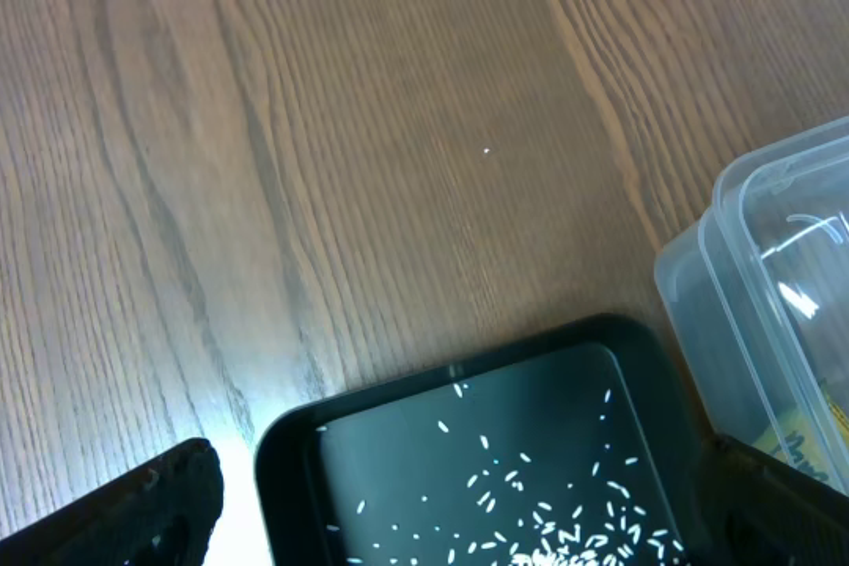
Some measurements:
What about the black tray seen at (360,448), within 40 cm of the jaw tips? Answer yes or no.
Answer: yes
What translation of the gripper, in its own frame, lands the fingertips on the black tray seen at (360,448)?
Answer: left by 4.6 cm / down by 11.5 cm / forward by 12.4 cm
